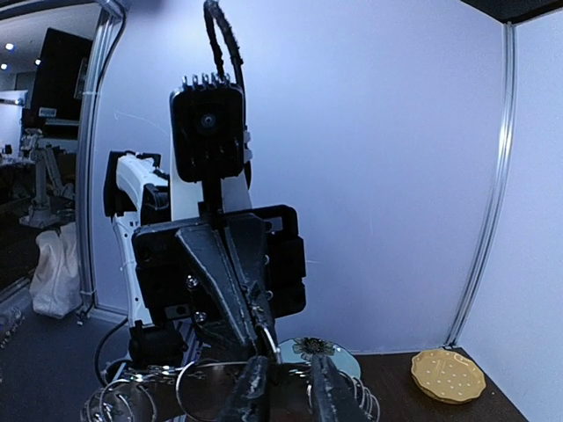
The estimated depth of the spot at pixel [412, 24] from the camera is 56.5 cm.
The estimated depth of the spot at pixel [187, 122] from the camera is 13.2 cm.
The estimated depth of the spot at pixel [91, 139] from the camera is 56.0 cm.
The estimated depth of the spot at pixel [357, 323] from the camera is 71.1 cm.
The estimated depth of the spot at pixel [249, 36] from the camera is 54.9 cm.
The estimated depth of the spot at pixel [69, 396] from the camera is 35.2 cm.
